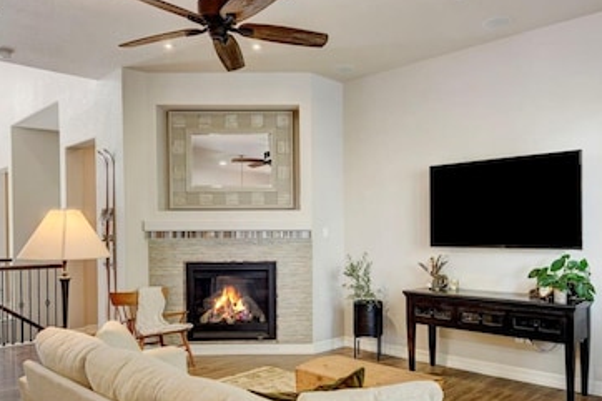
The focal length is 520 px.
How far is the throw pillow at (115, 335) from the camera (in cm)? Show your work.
Opposite edges: (98, 328), (140, 349)
Actual size ≈ 24.9 cm
Apparent size = √((140 - 98)² + (349 - 328)²) = 47 px
Depth = focal length · actual size / apparent size = 520 · 24.9 / 47 = 275.5 cm
